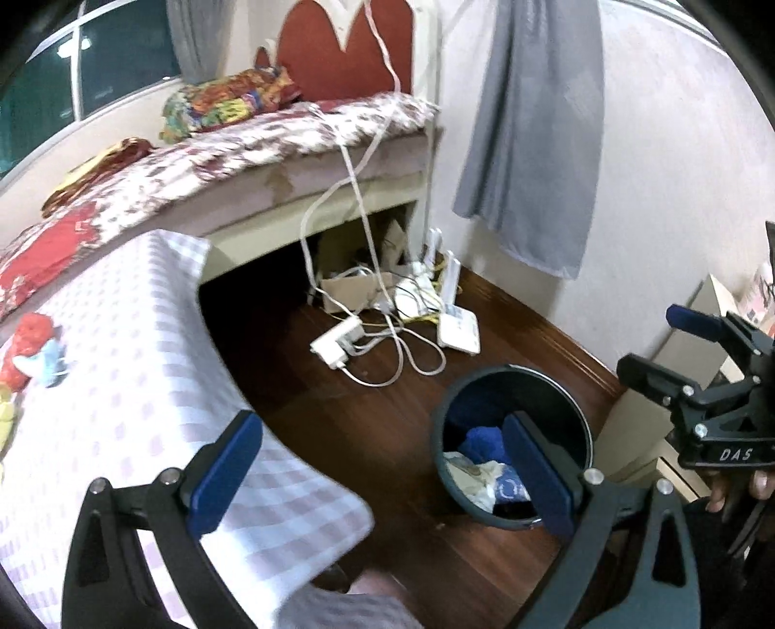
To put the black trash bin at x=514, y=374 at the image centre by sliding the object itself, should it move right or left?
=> left
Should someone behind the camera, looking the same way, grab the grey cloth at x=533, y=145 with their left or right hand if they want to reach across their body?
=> left
